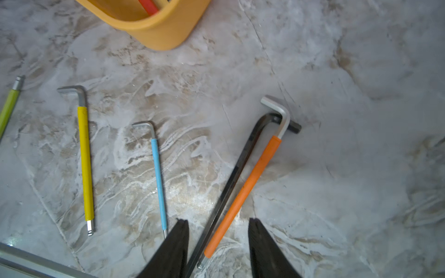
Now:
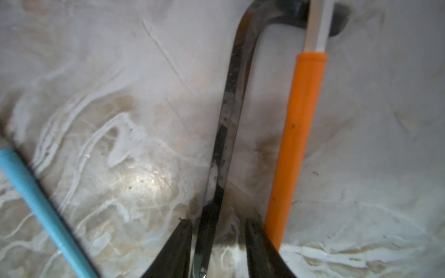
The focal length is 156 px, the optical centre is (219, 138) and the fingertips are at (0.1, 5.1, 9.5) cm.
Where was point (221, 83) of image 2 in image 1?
[248, 134]
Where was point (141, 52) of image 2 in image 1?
[218, 115]
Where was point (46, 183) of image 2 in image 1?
[162, 157]
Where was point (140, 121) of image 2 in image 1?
[210, 140]
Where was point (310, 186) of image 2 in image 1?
[281, 192]
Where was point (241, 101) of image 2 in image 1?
[252, 145]
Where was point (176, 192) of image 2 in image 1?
[216, 177]
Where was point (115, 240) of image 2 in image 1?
[180, 193]
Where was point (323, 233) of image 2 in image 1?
[286, 223]
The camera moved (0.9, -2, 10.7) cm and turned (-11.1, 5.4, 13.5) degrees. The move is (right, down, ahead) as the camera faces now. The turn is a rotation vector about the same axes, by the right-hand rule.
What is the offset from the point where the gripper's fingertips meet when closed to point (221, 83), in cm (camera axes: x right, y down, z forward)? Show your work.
Same point in image 1: (248, 134)
Lens distortion: small, but non-square pixels can throw off triangulation
Depth ~ 8.0 cm
Right of the camera ~ 0.1 cm
Down from the camera ~ -2.6 cm
Offset = (right, down, depth) - fingertips = (0.1, -2.6, 8.0) - (0.1, 5.1, 9.5) = (0.0, -7.7, -1.5) cm
Between the fingers? no
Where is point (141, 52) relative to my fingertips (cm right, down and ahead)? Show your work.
Same point in image 1: (218, 115)
Lens distortion: small
With the camera's turn undone = (218, 115) rotated by (11.1, -5.4, -13.5) degrees = (194, 86)
Disparity in x = 194 - 141 = 53 px
Pixels from centre = 194 - 219 = -25 px
Depth = (focal length * move right - pixels from centre * move ahead) / disparity = (156 * 0.9 - (-25) * 10.7) / 53 = (140.4 - (-267.5)) / 53 = 407.9 / 53 = 7.7 cm
Right of the camera ~ -3.8 cm
Down from the camera ~ -3.9 cm
Offset = (right, down, depth) - fingertips = (-3.8, -3.9, 7.7) - (0.1, 5.1, 9.5) = (-3.9, -9.0, -1.8) cm
Between the fingers? no
